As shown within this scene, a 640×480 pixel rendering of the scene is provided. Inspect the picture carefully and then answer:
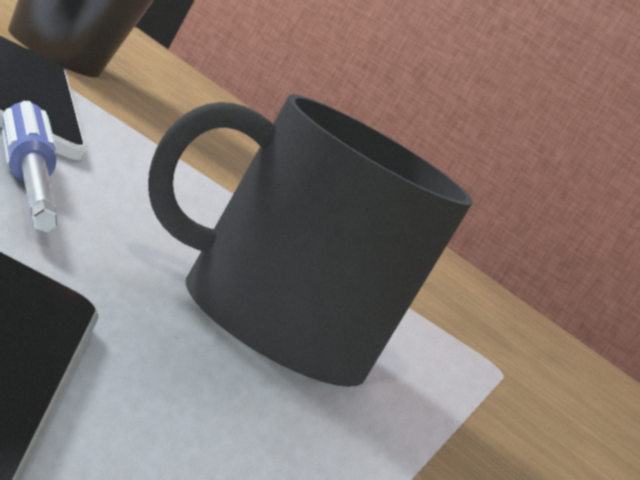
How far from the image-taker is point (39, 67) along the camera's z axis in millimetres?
723

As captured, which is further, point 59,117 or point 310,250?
point 59,117

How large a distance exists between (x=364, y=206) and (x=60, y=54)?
33.8 cm

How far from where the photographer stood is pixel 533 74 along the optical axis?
3.154ft

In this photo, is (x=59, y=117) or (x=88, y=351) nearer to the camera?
(x=88, y=351)

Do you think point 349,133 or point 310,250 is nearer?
point 310,250

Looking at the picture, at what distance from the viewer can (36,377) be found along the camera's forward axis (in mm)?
381

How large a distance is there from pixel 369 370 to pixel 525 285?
1.374 feet

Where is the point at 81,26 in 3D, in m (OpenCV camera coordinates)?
(-0.135, -0.121, 0.784)

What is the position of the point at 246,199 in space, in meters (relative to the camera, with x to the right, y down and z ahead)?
(-0.028, -0.016, 0.532)

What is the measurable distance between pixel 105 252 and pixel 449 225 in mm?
133

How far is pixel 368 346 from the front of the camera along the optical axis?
538 mm

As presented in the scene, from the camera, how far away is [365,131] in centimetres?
58.4

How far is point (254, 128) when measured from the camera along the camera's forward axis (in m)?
0.53

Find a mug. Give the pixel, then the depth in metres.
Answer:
(311, 235), 0.514 metres

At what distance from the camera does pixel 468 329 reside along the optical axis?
73.8 cm

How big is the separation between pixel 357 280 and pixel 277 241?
3.3 cm

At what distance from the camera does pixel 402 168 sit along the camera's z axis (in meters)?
0.58
